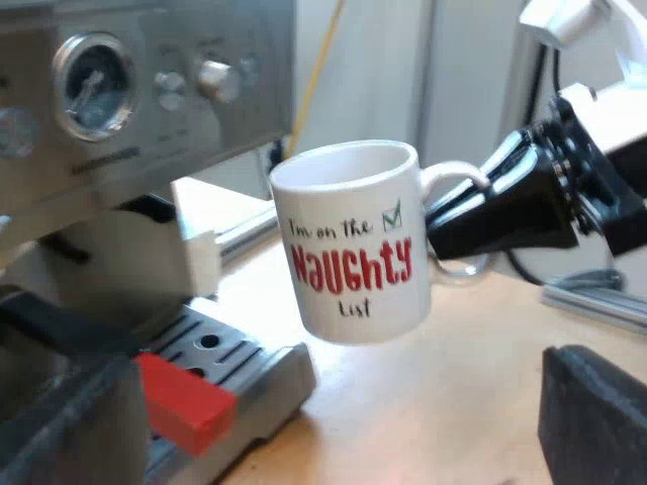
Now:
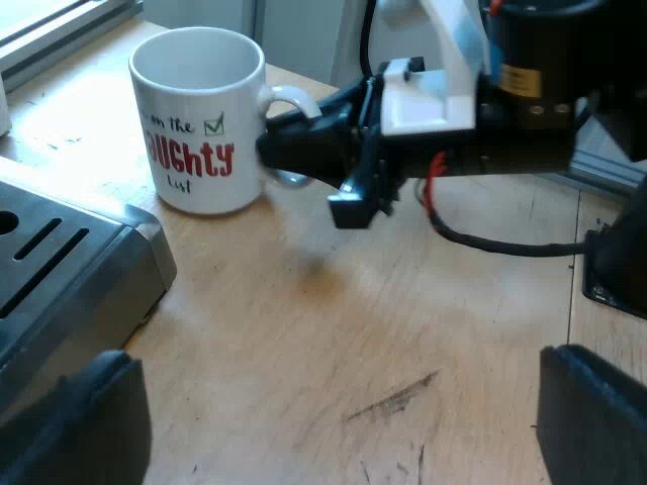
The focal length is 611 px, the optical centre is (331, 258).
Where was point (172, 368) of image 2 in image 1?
[309, 451]
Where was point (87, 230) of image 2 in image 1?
[260, 348]
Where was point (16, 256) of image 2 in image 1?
[217, 361]
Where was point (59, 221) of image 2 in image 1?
[244, 342]
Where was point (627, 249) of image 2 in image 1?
out of view
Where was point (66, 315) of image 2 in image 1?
[244, 398]
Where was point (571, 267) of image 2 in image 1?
out of view
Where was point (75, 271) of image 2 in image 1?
[251, 371]
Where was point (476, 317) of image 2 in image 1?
hidden
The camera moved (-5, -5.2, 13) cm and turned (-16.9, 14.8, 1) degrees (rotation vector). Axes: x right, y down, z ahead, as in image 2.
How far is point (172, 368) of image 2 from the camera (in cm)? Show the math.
Same point in image 1: (309, 451)
Lens distortion: small
With the camera's turn undone = (309, 451) rotated by (16.9, -14.8, -1) degrees = (152, 270)
Parallax in y = 270 - 368 = -98 px
Pixels from centre = 270 - 258 = 12 px
Depth = (focal length * move down - pixels from centre * move ahead) / parallax = (611 * (-5.2) - 12 * 13) / (-98) = (-3177.2 - 156) / (-98) = -3333.2 / (-98) = 34.0 cm
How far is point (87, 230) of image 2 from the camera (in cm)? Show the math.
Same point in image 1: (260, 348)
Lens distortion: small
With the camera's turn undone = (260, 348) rotated by (16.9, -14.8, -1) degrees = (90, 168)
Parallax in y = 168 - 230 = -62 px
Pixels from centre = 168 - 258 = -90 px
Depth = (focal length * move down - pixels from centre * move ahead) / parallax = (611 * (-5.2) - (-90) * 13) / (-62) = (-3177.2 - (-1170)) / (-62) = -2007.2 / (-62) = 32.4 cm
